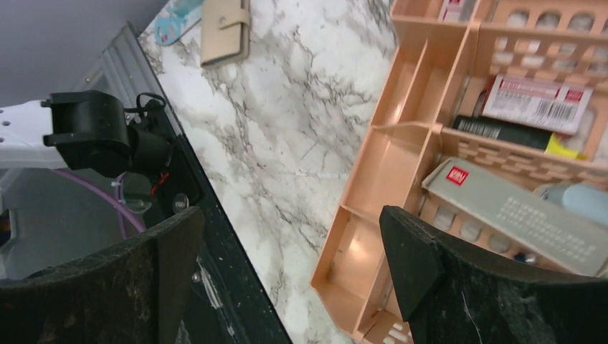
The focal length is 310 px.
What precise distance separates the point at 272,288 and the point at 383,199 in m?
0.166

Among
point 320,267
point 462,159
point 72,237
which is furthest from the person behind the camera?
point 72,237

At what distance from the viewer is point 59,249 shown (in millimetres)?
548

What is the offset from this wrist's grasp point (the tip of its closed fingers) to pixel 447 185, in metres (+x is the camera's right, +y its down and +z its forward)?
(0.115, -0.010, 0.089)

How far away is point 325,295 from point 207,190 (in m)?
0.223

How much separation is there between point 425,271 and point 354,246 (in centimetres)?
22.4

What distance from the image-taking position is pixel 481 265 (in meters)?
0.075

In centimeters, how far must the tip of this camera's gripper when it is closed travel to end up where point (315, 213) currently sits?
20.1

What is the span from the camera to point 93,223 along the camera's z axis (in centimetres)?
51.7

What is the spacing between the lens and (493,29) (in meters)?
0.221

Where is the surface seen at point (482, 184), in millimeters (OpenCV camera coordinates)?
(129, 8, 226)

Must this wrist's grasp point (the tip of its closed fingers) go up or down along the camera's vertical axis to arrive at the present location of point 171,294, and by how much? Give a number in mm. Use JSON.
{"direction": "down", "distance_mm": 25}

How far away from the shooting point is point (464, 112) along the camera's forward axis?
29.2cm

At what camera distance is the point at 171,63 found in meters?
0.498

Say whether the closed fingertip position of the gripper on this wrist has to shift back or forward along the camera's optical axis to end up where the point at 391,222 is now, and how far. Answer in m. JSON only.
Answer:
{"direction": "back", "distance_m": 0.018}

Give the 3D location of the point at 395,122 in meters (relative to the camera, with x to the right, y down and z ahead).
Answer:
(0.087, -0.051, 0.305)

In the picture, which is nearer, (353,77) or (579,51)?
(579,51)

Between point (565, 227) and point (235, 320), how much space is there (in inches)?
13.17

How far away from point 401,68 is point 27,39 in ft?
1.976

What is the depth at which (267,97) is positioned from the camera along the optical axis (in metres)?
0.403

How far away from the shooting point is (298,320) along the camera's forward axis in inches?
13.22

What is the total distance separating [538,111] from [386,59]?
154 millimetres

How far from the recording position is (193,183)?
0.427 metres

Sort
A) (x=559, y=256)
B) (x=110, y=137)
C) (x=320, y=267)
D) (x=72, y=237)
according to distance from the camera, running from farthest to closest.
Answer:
(x=72, y=237)
(x=110, y=137)
(x=320, y=267)
(x=559, y=256)

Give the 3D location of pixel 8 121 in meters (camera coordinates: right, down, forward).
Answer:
(-0.301, -0.053, 0.311)

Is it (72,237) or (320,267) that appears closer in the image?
(320,267)
